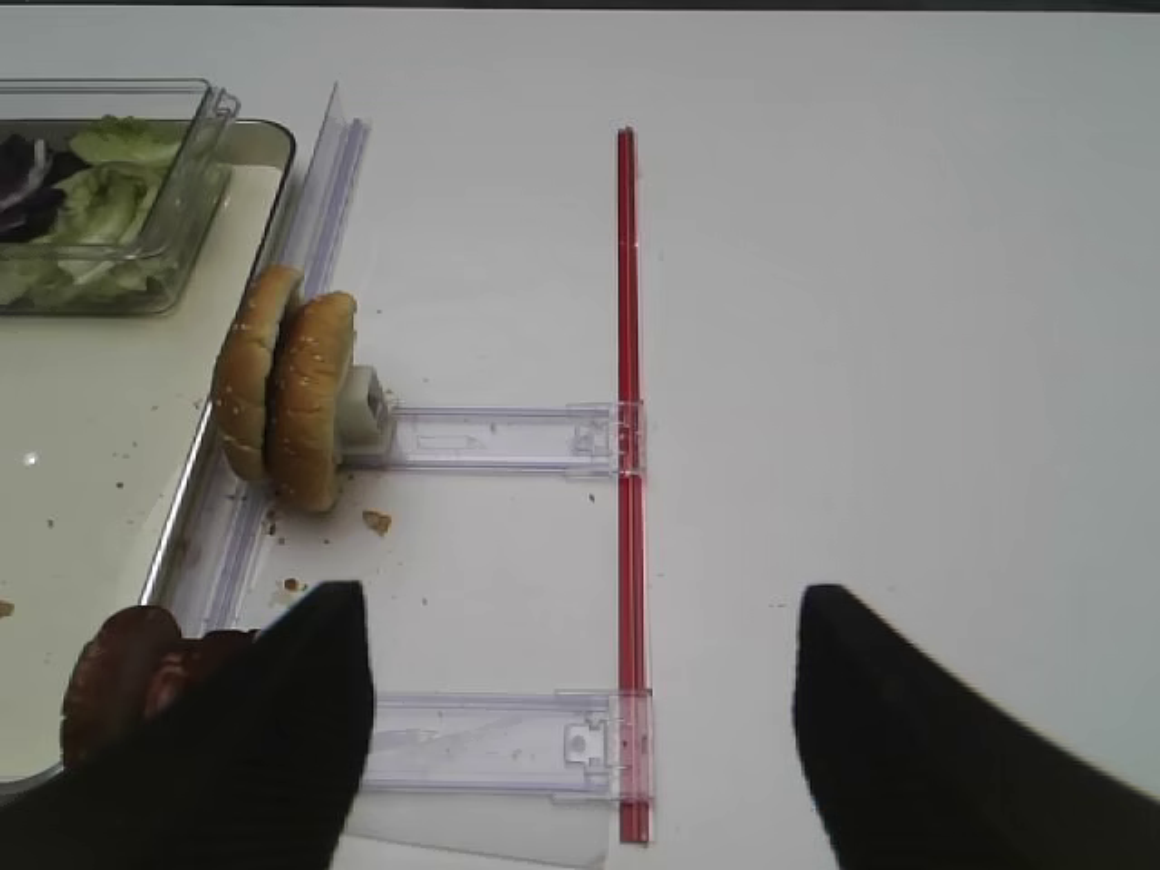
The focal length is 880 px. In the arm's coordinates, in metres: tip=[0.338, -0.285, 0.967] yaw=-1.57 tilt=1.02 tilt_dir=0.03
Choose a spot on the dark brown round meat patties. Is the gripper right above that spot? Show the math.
Dark brown round meat patties: at (127, 675)
Spot straight below the gripper: below the picture
Gap right in the picture ≈ -0.146 m
Gap up in the picture ≈ 0.052 m
Picture right, in the arm's axes = (cos(yaw), sin(yaw)) = (cos(-1.57), sin(-1.57)) = (0.001, -1.000)
Picture up, in the arm's axes = (-sin(yaw), cos(yaw)) = (1.000, 0.001)
Move = gap right · picture right + gap up · picture up = -0.146 · (0.001, -1.000) + 0.052 · (1.000, 0.001) = (0.052, 0.146) m
Target = tip + move = (0.338, -0.285) + (0.052, 0.146) = (0.390, -0.139) m
Distance to move = √(0.052² + 0.146²) = 0.155 m
Lined up (within 0.02 m)? 0.155 ≥ 0.02, so no
